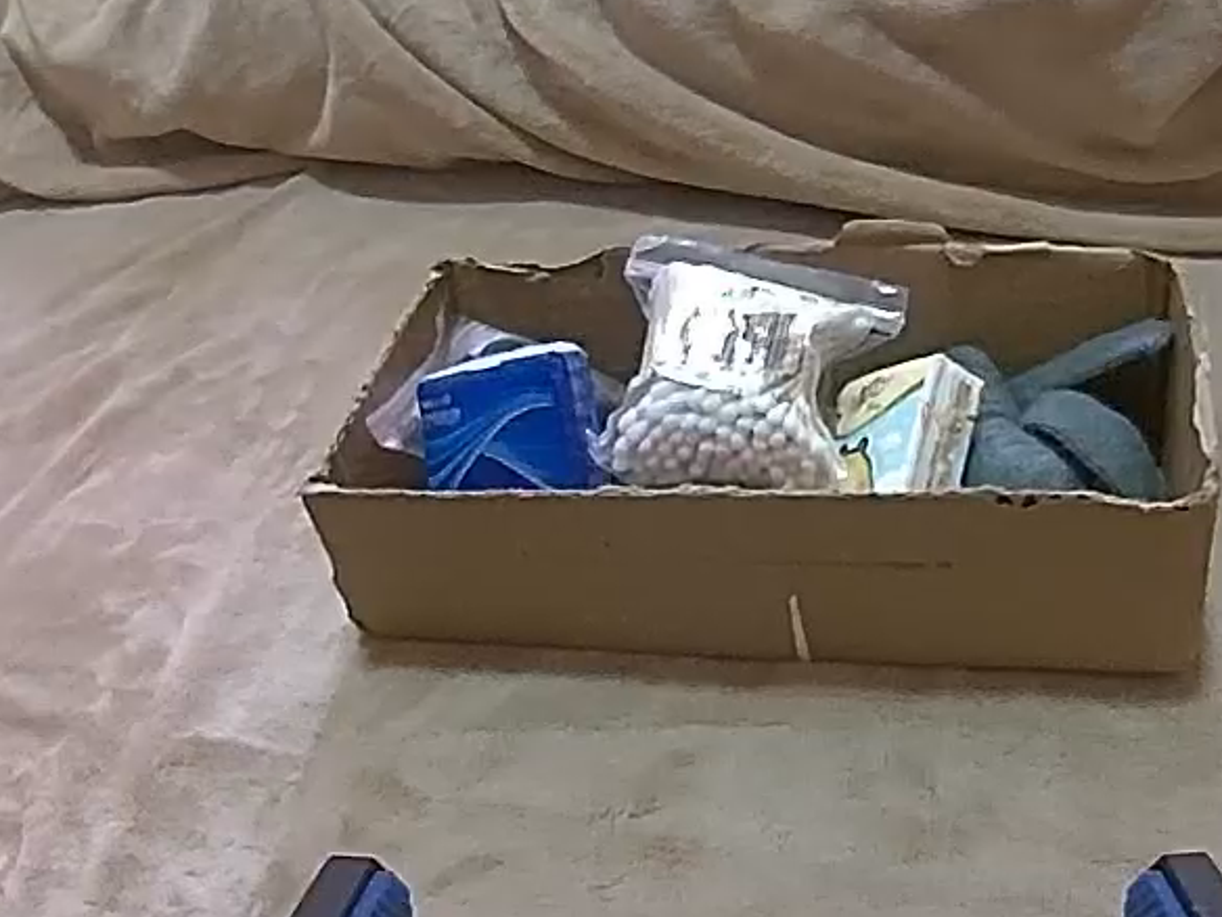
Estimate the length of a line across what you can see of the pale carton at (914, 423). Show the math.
True span ≈ 4.0 cm
Edges: (835, 423), (976, 423)
Span in pixels = 976 - 835 = 141 px
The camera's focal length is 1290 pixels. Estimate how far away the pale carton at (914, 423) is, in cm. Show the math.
Distance from the camera = focal length * true span / span in pixels = 1290 * 4.0 / 141 = 36.6 cm
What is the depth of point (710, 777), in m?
0.349
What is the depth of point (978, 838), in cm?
32.7
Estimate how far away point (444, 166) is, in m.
0.638
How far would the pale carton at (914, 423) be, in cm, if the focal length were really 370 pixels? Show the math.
Distance from the camera = focal length * true span / span in pixels = 370 * 4.0 / 141 = 10.5 cm
